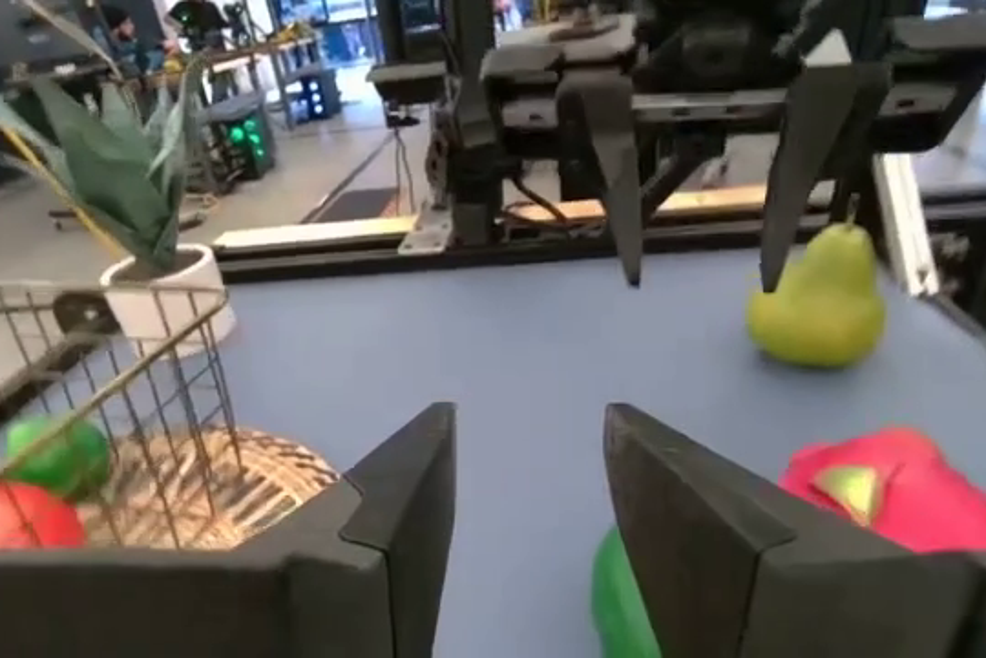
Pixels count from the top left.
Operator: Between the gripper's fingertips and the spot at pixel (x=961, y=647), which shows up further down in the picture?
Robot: The spot at pixel (x=961, y=647) is further down in the picture.
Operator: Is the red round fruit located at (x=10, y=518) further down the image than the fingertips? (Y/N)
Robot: Y.
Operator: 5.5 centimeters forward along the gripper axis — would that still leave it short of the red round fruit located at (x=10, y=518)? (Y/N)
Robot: Y
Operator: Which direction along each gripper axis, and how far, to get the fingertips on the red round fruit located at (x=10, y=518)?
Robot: It's 8.8 inches to the left, 4.5 inches down and 4.9 inches forward.
